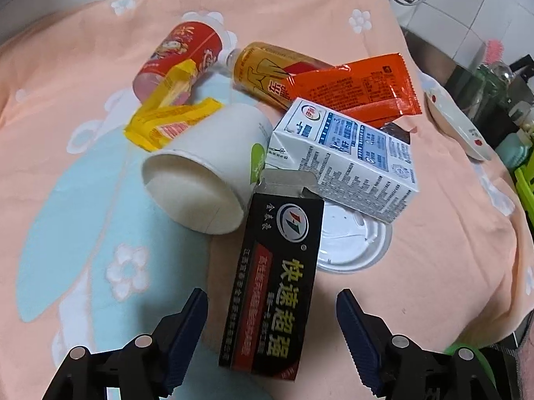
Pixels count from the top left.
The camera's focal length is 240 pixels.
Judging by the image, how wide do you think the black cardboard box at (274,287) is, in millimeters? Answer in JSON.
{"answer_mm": 43}
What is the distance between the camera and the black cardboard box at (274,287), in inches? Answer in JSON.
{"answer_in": 5.1}
